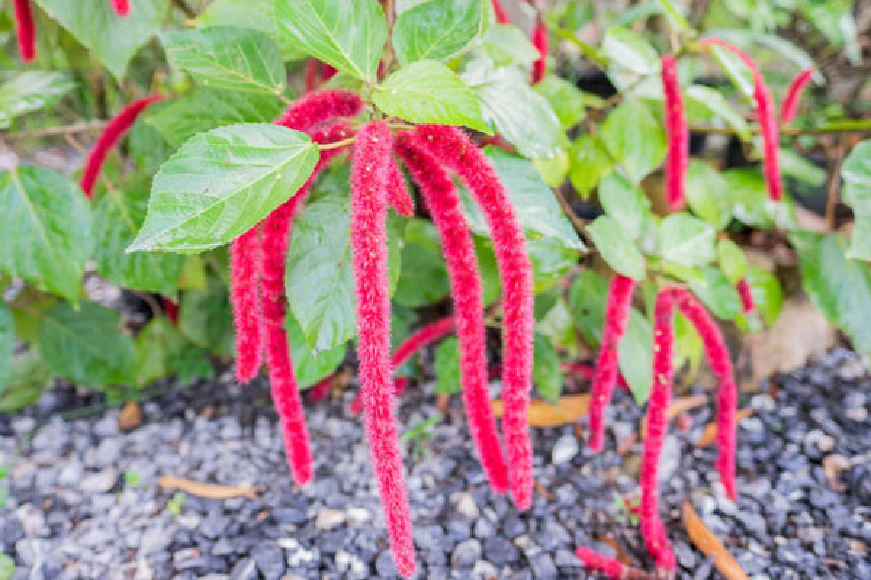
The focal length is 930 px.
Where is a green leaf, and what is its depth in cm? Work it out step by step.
Location: (224, 186)
Edges: (128, 248), (308, 138)
Span in pixels = sqrt((308 - 128)^2 + (248 - 138)^2) = 211 px
True span ≈ 12.8 cm
Distance = focal length * true span / span in pixels = 930 * 12.8 / 211 = 56.4 cm
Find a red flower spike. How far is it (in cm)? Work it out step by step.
Location: (378, 331)
Edges: (365, 126), (404, 574)
Span in pixels = sqrt((404 - 365)^2 + (574 - 126)^2) = 450 px
True span ≈ 26.6 cm
Distance = focal length * true span / span in pixels = 930 * 26.6 / 450 = 55.0 cm
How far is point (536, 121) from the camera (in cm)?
76.5
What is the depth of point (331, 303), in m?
0.676
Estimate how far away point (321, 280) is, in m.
0.680
